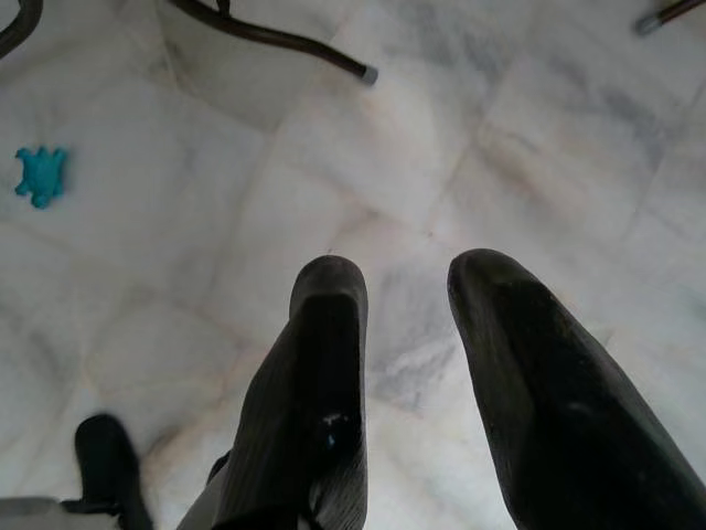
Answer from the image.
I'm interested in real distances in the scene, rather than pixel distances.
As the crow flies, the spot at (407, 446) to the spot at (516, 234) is 359 mm.
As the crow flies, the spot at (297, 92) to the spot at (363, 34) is 146 mm.
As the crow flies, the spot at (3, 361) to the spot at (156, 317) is 221 mm.
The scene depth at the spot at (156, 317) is 647 mm.
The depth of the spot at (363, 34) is 722 mm.
